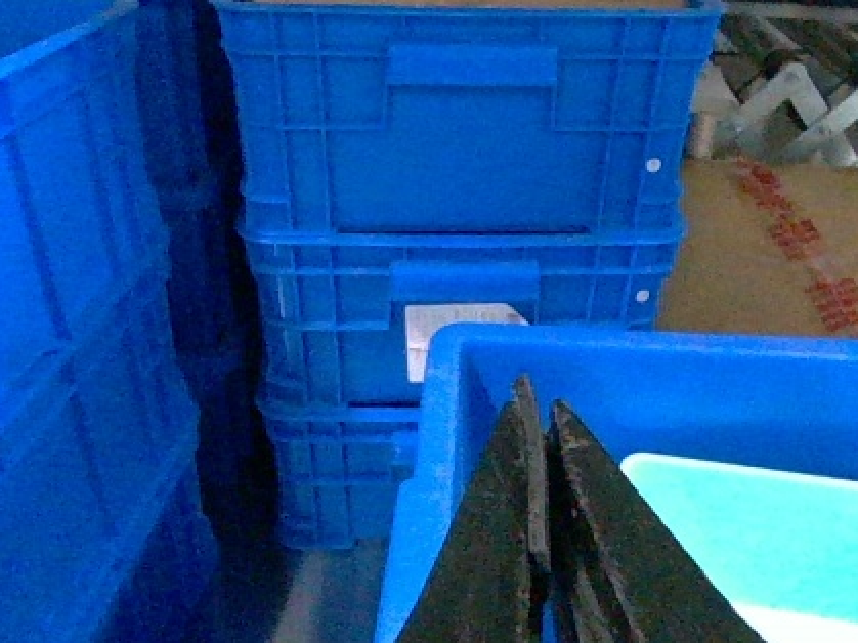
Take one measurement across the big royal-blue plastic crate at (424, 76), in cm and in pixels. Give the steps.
Actual size ≈ 29.5 cm
Endpoints: (233, 75), (694, 78)
Size in the image = √((694 - 233)² + (78 - 75)²) = 461 px
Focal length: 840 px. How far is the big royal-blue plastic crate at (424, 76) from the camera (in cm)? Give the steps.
Distance from the camera = focal length · actual size / size in the image = 840 · 29.5 / 461 = 53.8 cm
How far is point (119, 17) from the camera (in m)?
0.474
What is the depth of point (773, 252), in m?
0.853
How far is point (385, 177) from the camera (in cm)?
55.8
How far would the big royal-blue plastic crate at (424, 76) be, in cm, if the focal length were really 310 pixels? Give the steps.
Distance from the camera = focal length · actual size / size in the image = 310 · 29.5 / 461 = 19.8 cm
